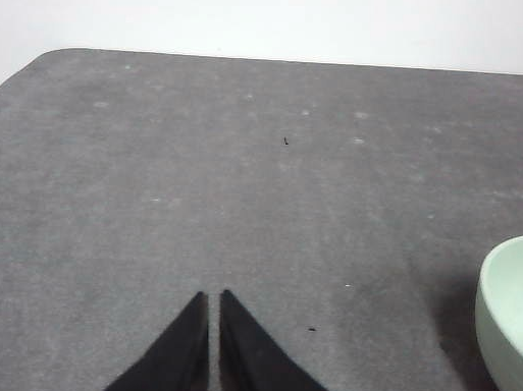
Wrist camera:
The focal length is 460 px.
- end effector to the bowl at (x=505, y=292) axial: 11.6 centimeters.
- hand lateral shift for the bowl at (x=505, y=292): 15.9 centimeters to the right.
